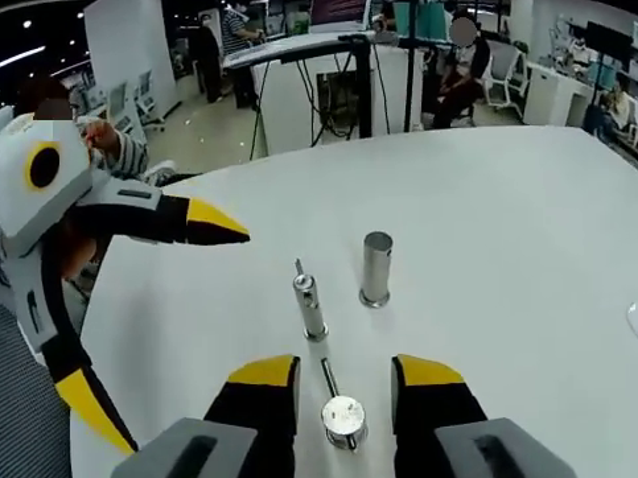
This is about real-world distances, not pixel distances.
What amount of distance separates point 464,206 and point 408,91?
60.83 inches

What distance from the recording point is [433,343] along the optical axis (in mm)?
189

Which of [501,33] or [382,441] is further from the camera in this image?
[501,33]

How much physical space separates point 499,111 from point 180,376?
12.137 ft

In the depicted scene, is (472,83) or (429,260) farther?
(472,83)

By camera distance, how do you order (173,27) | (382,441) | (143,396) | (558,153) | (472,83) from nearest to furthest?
(382,441) < (143,396) < (558,153) < (472,83) < (173,27)

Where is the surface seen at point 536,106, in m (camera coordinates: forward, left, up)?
(2.135, -2.401, 1.472)

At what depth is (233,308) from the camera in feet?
0.763

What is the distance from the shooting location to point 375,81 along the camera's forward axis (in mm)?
1719

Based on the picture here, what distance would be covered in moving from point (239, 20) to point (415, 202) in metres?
3.022

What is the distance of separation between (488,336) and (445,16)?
174.5cm

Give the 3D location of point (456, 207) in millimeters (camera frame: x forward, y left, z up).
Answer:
(302, -162, 36)

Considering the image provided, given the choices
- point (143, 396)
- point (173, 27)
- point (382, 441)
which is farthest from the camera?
point (173, 27)

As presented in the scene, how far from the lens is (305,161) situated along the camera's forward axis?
16.14 inches

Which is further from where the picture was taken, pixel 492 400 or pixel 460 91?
pixel 460 91

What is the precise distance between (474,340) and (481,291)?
0.167 feet

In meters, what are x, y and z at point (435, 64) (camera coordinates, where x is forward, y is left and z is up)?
(1.834, -0.945, 1.444)

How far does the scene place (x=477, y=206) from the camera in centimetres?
30.1

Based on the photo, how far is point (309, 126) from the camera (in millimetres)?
1827

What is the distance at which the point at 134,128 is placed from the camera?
92.35 inches

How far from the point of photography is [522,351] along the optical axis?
16.6 centimetres

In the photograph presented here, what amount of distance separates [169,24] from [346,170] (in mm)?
4543

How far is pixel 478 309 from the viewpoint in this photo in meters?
0.204
